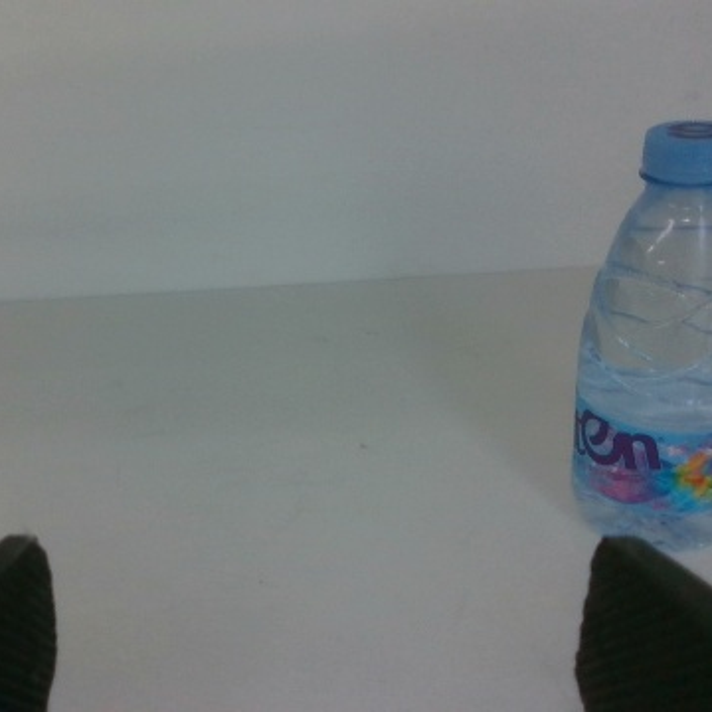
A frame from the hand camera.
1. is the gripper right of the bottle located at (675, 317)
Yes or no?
No
